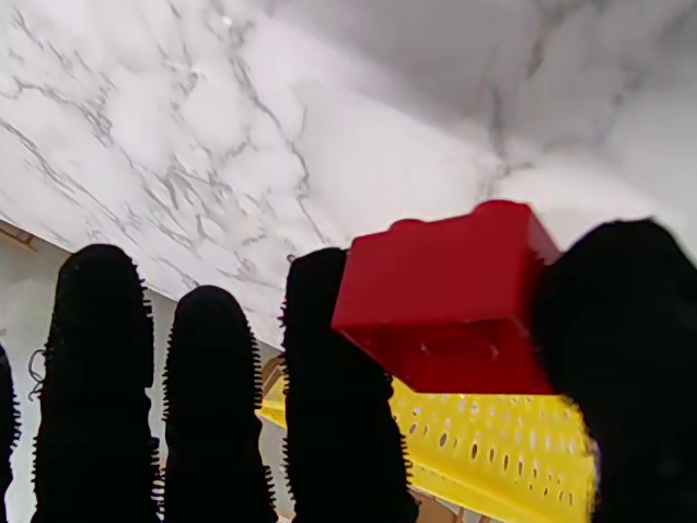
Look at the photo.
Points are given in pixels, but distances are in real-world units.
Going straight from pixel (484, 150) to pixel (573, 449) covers 7 inches.
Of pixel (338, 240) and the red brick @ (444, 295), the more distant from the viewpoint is pixel (338, 240).
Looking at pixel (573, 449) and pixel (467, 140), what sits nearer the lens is pixel (467, 140).
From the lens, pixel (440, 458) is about 10 inches away.
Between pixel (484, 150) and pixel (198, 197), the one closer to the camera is pixel (484, 150).
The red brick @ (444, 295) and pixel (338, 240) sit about 7 inches from each other.
